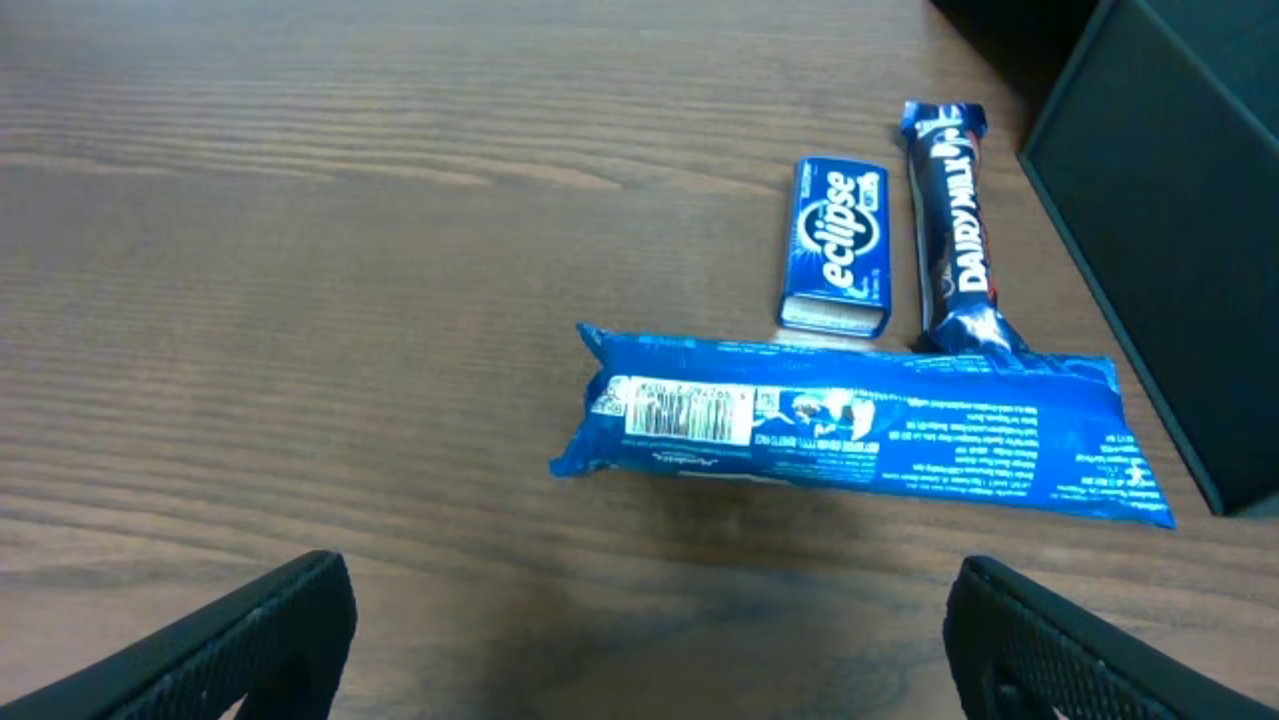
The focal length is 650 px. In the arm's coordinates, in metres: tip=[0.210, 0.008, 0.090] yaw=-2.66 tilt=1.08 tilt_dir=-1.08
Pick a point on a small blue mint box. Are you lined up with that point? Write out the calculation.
Small blue mint box: at (836, 289)
Where the gripper would land if lowered vertically: (645, 701)
Offset right in the image: about 0.068 m
Offset up in the image: about 0.130 m
Image right, in the arm's axes = (cos(yaw), sin(yaw)) = (cos(-2.66), sin(-2.66)) = (-0.886, -0.463)
Image up, in the arm's axes = (-sin(yaw), cos(yaw)) = (0.463, -0.886)
Move = offset right * image right + offset up * image up = 0.068 * (-0.886, -0.463) + 0.130 * (0.463, -0.886) = (0.000, -0.147) m
Goal = tip + move = (0.210, 0.008) + (0.000, -0.147) = (0.210, -0.139) m
Length of the move = sqrt(0.000^2 + (-0.147)^2) = 0.147 m
Lined up (within 0.02 m)? 0.147 >= 0.02, so no
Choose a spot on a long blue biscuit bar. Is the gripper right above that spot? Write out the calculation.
Long blue biscuit bar: at (984, 429)
Where the gripper would land if lowered vertically: (645, 701)
Offset right in the image: about 0.096 m
Offset up in the image: about 0.064 m
Image right, in the arm's axes = (cos(yaw), sin(yaw)) = (cos(-2.66), sin(-2.66)) = (-0.886, -0.463)
Image up, in the arm's axes = (-sin(yaw), cos(yaw)) = (0.463, -0.886)
Move = offset right * image right + offset up * image up = 0.096 * (-0.886, -0.463) + 0.064 * (0.463, -0.886) = (-0.055, -0.101) m
Goal = tip + move = (0.210, 0.008) + (-0.055, -0.101) = (0.155, -0.093) m
Length of the move = sqrt((-0.055)^2 + (-0.101)^2) = 0.115 m
Lined up (within 0.02 m)? 0.115 >= 0.02, so no
